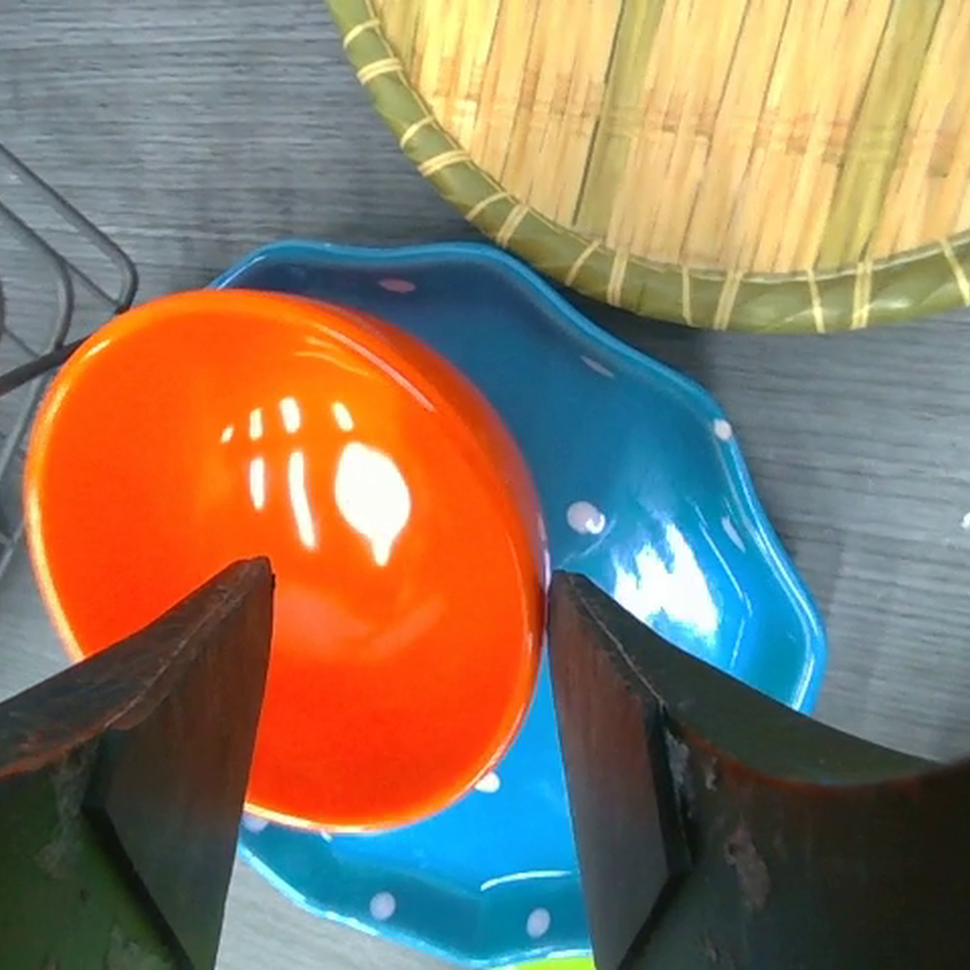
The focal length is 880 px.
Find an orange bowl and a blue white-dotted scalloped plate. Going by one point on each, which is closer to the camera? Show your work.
Orange bowl: at (257, 429), depth ~ 19.0 cm
Blue white-dotted scalloped plate: at (455, 884), depth ~ 25.1 cm
Compare the depths: 19.0 < 25.1
Answer: orange bowl
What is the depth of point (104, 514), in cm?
18.8
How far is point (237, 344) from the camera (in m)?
0.173
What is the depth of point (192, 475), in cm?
19.5
